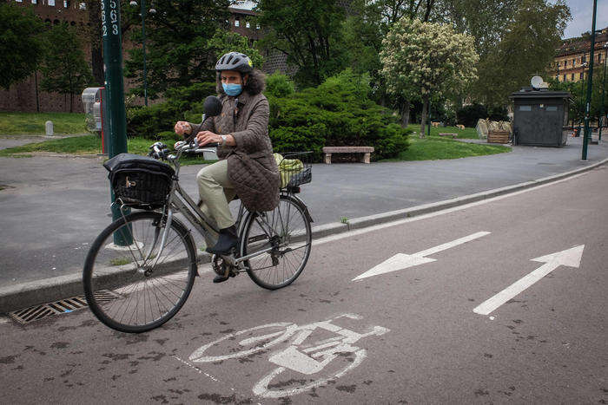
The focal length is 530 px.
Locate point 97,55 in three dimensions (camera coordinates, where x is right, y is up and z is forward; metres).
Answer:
(-15.02, 10.69, 38.31)

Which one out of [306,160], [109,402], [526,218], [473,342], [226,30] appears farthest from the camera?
[226,30]

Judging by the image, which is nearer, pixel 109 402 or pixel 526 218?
pixel 109 402

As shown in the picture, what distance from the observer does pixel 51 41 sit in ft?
166

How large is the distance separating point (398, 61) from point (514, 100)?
7.79 m

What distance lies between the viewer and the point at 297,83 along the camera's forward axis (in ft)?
135

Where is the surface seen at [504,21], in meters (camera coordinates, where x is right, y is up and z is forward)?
(19.88, 18.03, 52.25)

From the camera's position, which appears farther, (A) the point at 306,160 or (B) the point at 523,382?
(A) the point at 306,160

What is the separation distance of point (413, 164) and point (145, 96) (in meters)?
18.5

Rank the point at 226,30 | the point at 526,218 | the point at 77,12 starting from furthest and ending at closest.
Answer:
the point at 77,12 → the point at 226,30 → the point at 526,218

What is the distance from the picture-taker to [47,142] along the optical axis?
20297 millimetres

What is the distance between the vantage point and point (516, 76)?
51.0 m

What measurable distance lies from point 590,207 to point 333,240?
5.91m

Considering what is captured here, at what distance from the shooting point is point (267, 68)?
2371 inches

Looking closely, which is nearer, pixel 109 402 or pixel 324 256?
pixel 109 402

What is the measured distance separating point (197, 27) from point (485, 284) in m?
28.8

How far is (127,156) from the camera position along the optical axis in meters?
3.56

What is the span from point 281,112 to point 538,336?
12.5 meters

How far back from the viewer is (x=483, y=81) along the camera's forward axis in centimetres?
5044

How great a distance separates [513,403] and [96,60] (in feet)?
133

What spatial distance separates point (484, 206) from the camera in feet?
32.8

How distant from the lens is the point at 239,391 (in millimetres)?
2945

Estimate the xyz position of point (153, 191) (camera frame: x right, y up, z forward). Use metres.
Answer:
(-1.03, 0.08, 3.60)
